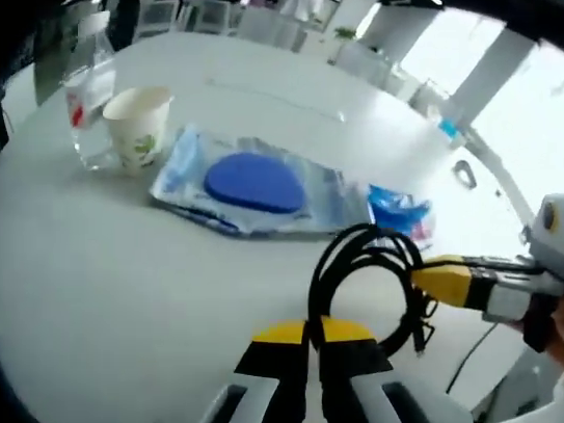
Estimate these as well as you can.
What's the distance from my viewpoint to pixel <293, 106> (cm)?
It's 40.7 cm away.
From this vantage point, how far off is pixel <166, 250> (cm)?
Maybe 17.3 cm.
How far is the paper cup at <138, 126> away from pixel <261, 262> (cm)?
About 16.9 cm.
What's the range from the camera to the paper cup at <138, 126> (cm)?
I'd estimate 15.5 cm.
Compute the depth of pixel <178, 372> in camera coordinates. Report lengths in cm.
I'd estimate 11.7 cm.
